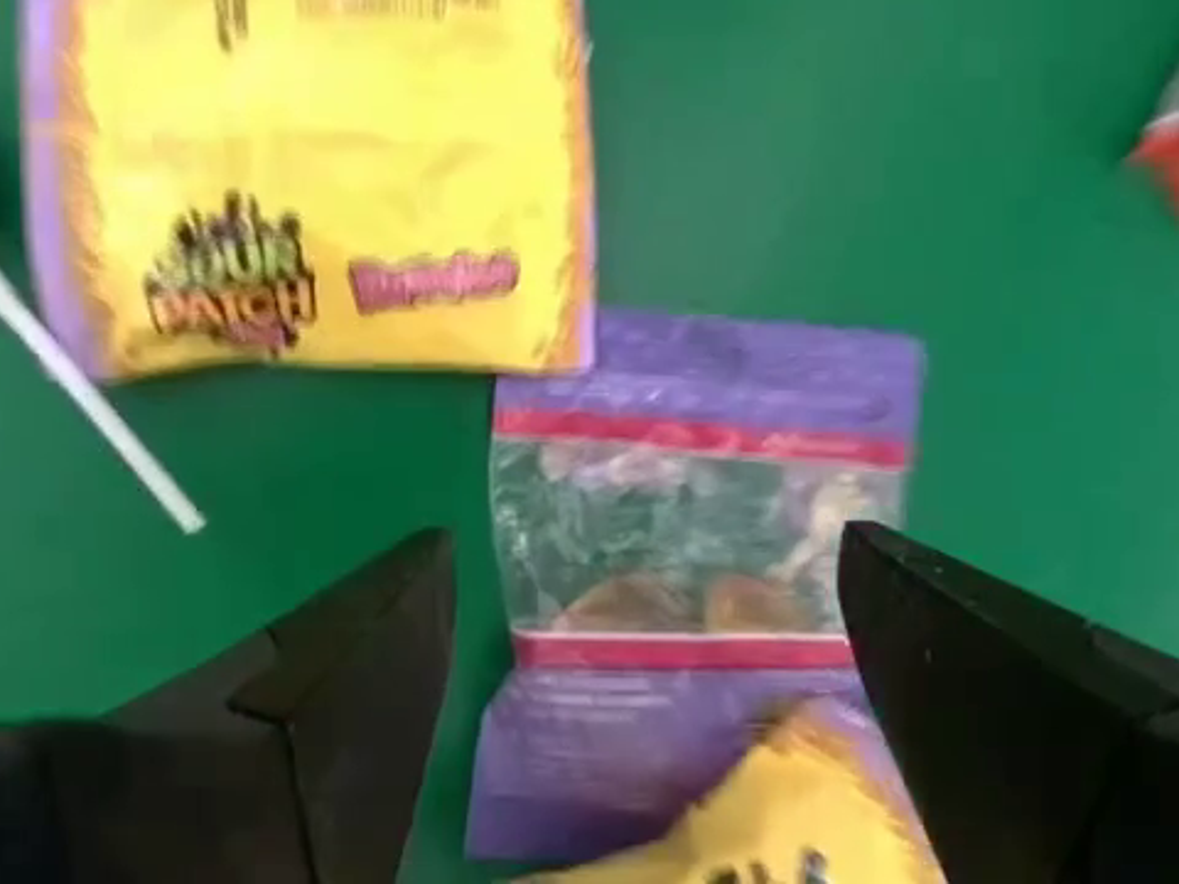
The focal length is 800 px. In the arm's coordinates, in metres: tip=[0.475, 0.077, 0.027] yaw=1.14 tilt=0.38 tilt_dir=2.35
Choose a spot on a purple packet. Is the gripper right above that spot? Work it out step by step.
Purple packet: pixel (698, 546)
Going straight down, the gripper lands at: (611, 554)
Gap right in the image ≈ 0.015 m
Gap up in the image ≈ 0.001 m
Image right, in the arm's axes = (cos(yaw), sin(yaw)) = (cos(1.14), sin(1.14)) = (0.418, 0.909)
Image up, in the arm's axes = (-sin(yaw), cos(yaw)) = (-0.909, 0.418)
Move = gap right * image right + gap up * image up = 0.015 * (0.418, 0.909) + 0.001 * (-0.909, 0.418) = (0.005, 0.014) m
Target = tip + move = (0.475, 0.077) + (0.005, 0.014) = (0.480, 0.091) m
Distance to move = sqrt(0.005^2 + 0.014^2) = 0.015 m
Lined up (within 0.02 m)? 0.015 < 0.02, so yes
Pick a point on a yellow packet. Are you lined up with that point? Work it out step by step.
Yellow packet: pixel (305, 185)
Going straight down, the gripper lands at: (611, 554)
Gap right in the image ≈ -0.048 m
Gap up in the image ≈ 0.055 m
Image right, in the arm's axes = (cos(yaw), sin(yaw)) = (cos(1.14), sin(1.14)) = (0.418, 0.909)
Image up, in the arm's axes = (-sin(yaw), cos(yaw)) = (-0.909, 0.418)
Move = gap right * image right + gap up * image up = -0.048 * (0.418, 0.909) + 0.055 * (-0.909, 0.418) = (-0.070, -0.021) m
Target = tip + move = (0.475, 0.077) + (-0.070, -0.021) = (0.405, 0.056) m
Distance to move = sqrt((-0.070)^2 + (-0.021)^2) = 0.073 m
Lined up (within 0.02 m)? 0.073 >= 0.02, so no
